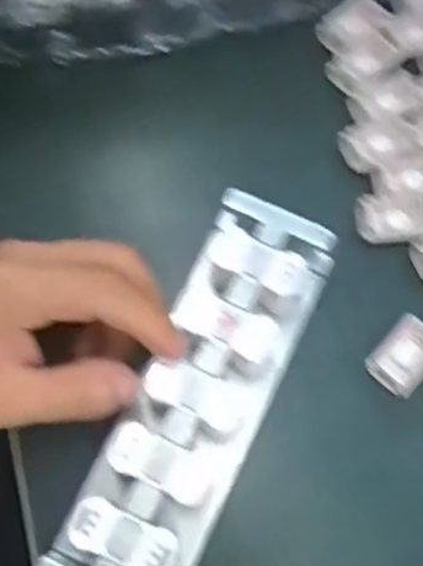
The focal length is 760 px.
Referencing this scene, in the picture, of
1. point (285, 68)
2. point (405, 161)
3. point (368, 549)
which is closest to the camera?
point (368, 549)

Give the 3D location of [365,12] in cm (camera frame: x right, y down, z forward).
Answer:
(8.7, -15.3, 42.5)

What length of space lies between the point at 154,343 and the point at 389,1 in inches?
9.95

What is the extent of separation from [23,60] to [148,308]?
193mm

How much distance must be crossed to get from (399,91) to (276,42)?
0.077m

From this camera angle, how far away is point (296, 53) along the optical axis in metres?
0.431

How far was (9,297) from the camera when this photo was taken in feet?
1.011

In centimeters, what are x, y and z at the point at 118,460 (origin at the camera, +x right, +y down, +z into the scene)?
(-3.8, 7.4, 31.9)

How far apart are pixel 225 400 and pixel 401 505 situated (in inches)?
4.05

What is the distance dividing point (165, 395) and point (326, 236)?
0.339 ft

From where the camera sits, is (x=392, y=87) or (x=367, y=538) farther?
(x=392, y=87)

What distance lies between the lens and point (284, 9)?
43.4 centimetres

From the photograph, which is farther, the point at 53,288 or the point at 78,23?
the point at 78,23

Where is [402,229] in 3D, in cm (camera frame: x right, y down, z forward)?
(9.9, -2.8, 38.9)

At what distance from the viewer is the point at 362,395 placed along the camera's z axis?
0.371m

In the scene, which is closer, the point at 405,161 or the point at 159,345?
the point at 159,345

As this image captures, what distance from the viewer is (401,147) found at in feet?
1.306

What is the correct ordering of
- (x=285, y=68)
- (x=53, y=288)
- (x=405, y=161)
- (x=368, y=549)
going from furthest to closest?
(x=285, y=68) → (x=405, y=161) → (x=368, y=549) → (x=53, y=288)

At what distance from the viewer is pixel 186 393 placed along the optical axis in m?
0.329

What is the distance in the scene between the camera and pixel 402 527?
14.07 inches

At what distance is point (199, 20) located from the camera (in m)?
0.428

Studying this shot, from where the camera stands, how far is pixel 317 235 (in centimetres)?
35.2

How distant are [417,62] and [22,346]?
0.876ft
